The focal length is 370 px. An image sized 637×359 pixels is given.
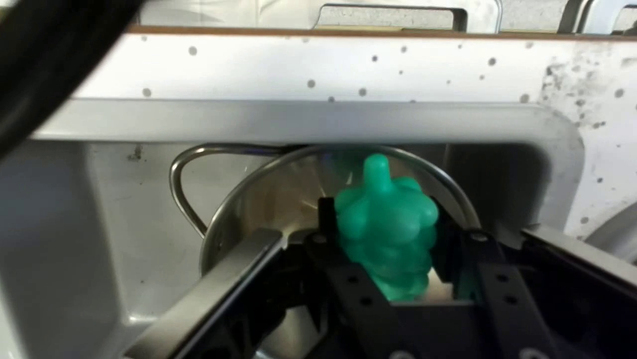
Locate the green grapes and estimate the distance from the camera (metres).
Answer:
[386, 215], 0.135 metres

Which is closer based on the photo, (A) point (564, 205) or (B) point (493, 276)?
(B) point (493, 276)

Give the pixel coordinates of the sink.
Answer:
[149, 121]

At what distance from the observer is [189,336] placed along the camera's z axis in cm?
8.2

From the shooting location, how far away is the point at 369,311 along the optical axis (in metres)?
0.08

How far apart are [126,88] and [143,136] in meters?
0.02

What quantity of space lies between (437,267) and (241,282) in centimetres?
8.2

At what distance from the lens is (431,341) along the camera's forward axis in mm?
84

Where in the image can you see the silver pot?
[271,197]

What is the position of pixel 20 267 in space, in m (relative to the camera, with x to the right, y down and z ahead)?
(-0.147, 0.043, 0.181)

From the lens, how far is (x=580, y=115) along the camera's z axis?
141mm

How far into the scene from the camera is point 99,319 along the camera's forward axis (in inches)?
9.52

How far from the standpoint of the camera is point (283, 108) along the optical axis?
5.27 inches

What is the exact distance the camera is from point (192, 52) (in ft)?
0.44

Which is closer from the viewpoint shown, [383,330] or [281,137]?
[383,330]

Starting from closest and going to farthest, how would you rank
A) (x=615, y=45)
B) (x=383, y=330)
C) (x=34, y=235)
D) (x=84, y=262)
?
(x=383, y=330)
(x=615, y=45)
(x=34, y=235)
(x=84, y=262)

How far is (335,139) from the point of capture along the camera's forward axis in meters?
0.14

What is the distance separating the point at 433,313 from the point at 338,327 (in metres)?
0.03

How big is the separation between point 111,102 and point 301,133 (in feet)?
0.23

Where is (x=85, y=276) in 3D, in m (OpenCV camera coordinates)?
(-0.145, 0.061, 0.228)
